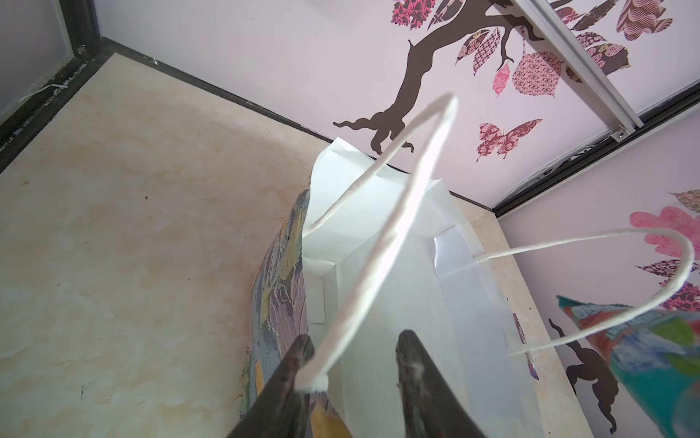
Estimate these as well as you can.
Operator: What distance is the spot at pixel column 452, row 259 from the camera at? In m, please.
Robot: 0.213
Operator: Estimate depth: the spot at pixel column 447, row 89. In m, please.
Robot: 0.590
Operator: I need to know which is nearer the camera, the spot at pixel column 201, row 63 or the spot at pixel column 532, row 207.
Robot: spot at pixel column 201, row 63
